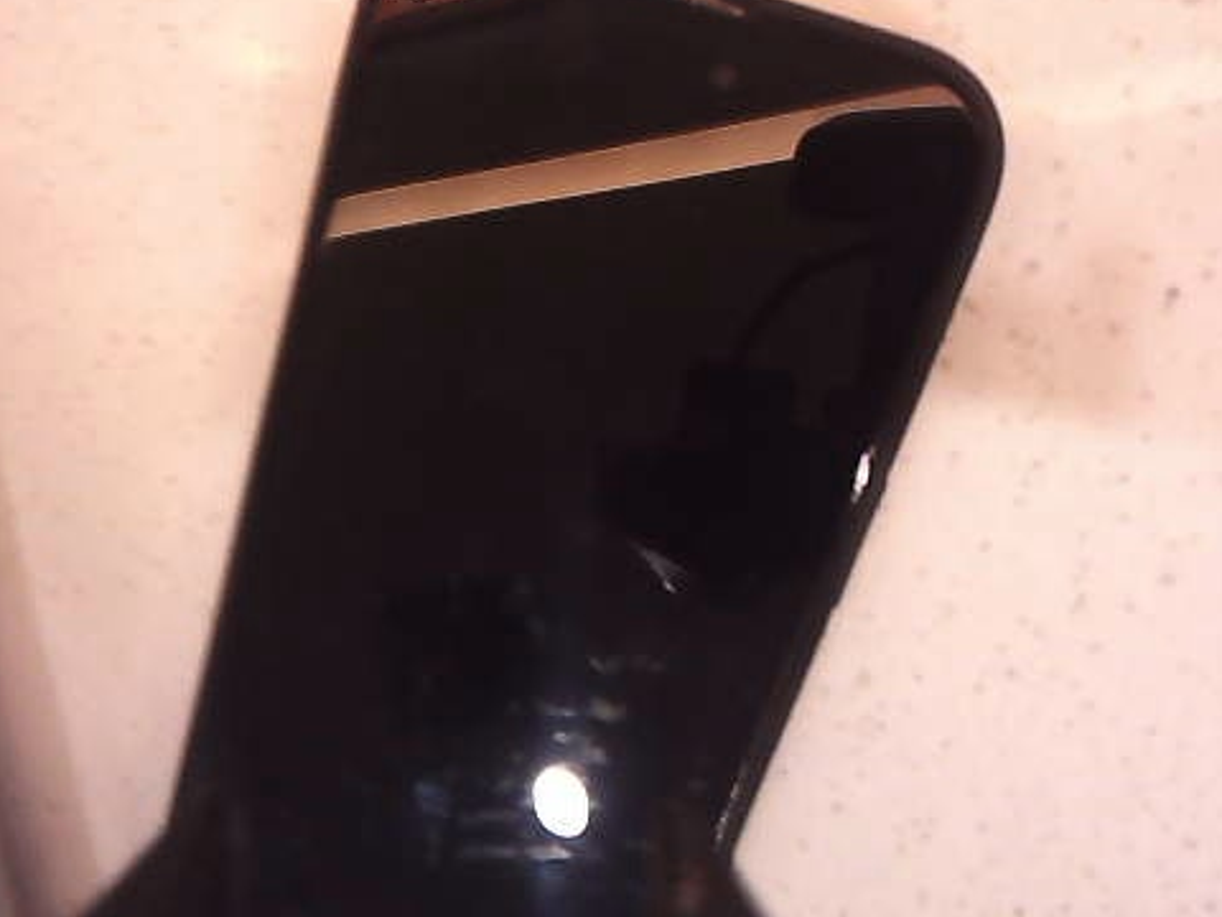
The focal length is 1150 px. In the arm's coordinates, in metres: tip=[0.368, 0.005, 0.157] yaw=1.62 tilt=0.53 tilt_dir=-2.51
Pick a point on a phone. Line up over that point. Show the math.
Phone: pixel (650, 217)
Where the gripper would land: (637, 622)
Offset right in the picture: about 0.002 m
Offset up in the picture: about 0.052 m
Picture right, in the arm's axes = (cos(yaw), sin(yaw)) = (cos(1.62), sin(1.62)) = (-0.049, 0.999)
Picture up, in the arm's axes = (-sin(yaw), cos(yaw)) = (-0.999, -0.049)
Move = offset right * picture right + offset up * picture up = 0.002 * (-0.049, 0.999) + 0.052 * (-0.999, -0.049) = (-0.052, -0.001) m
New position = tip + move = (0.368, 0.005) + (-0.052, -0.001) = (0.316, 0.004) m
Distance to move = sqrt((-0.052)^2 + (-0.001)^2) = 0.052 m
Already lined up (within 0.02 m)? 0.052 >= 0.02, so no
